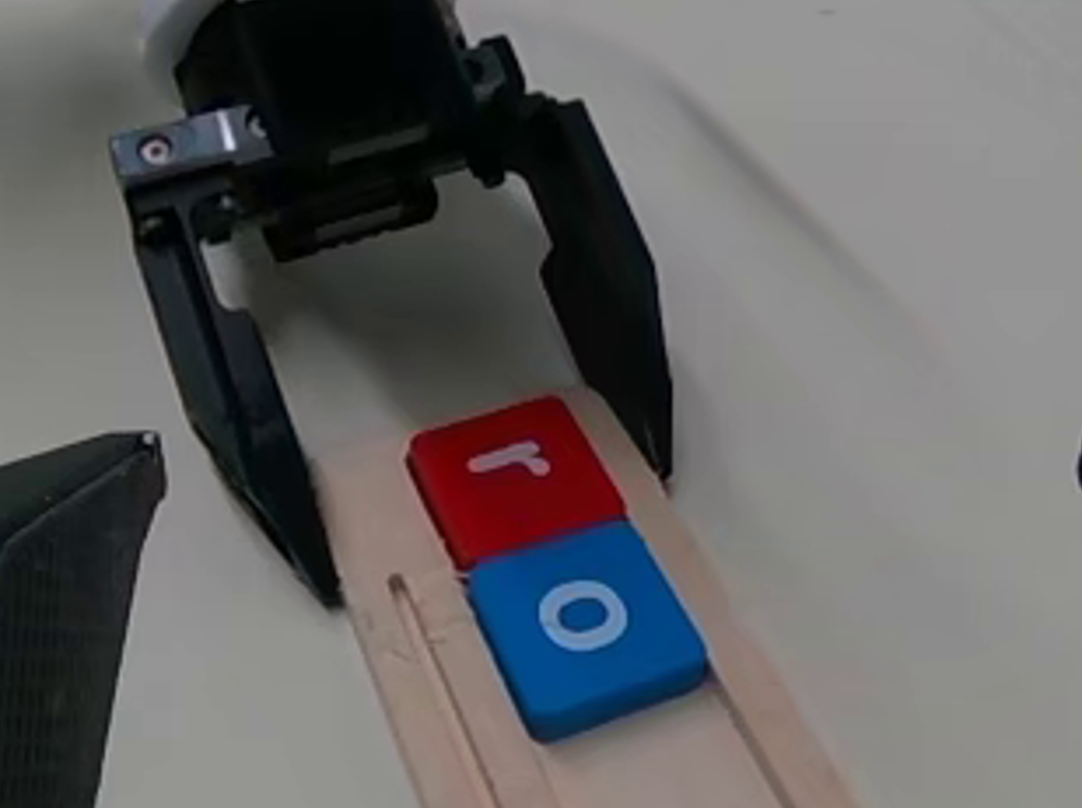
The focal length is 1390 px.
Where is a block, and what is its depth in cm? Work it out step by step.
Pixel: (512, 477)
Endpoints: (427, 507), (593, 451)
Size in pixels = √((593 − 427)² + (507 − 451)²) = 175 px
Real size ≈ 3.3 cm
Distance from the camera = focal length × real size / size in pixels = 1390 × 3.3 / 175 = 26.2 cm
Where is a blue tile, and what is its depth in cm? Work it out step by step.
Pixel: (583, 617)
Endpoints: (497, 660), (674, 592)
Size in pixels = √((674 − 497)² + (660 − 592)²) = 190 px
Real size ≈ 3.3 cm
Distance from the camera = focal length × real size / size in pixels = 1390 × 3.3 / 190 = 24.1 cm
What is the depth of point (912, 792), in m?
0.222
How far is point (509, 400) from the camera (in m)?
0.278
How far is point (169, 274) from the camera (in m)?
0.249
